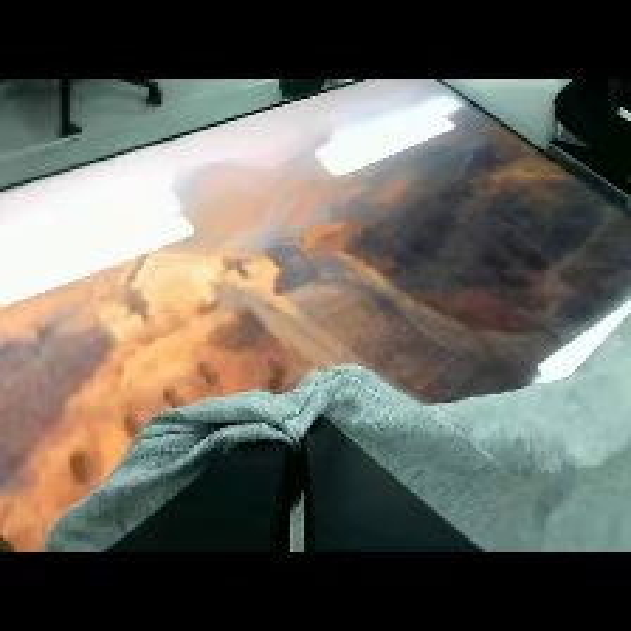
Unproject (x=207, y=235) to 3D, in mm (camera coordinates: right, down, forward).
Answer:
(-127, -133, 984)

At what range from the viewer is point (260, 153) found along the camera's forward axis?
3.685ft

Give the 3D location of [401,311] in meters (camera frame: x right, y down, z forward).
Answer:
(0.149, -0.021, 0.943)

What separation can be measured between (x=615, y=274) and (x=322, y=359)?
51.2 cm

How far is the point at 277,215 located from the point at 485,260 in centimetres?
32.5

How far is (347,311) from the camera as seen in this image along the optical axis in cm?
93.0

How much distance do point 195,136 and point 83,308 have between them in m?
0.406

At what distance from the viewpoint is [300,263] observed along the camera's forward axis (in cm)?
97.3

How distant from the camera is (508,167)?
118.6cm

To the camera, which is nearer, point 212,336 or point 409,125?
point 212,336

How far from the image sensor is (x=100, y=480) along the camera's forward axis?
0.730 meters

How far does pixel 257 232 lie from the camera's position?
1.001 meters

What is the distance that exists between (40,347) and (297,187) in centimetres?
47.3

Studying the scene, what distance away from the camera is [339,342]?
894 millimetres

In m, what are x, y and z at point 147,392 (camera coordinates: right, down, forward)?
(-0.174, 0.080, 0.808)

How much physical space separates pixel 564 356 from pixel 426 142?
1.564ft

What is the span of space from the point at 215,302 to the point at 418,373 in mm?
284

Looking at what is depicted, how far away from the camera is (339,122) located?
3.961ft

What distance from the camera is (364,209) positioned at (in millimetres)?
1064

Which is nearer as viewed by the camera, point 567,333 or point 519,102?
point 567,333

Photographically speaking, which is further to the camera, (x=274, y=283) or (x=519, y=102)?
(x=519, y=102)
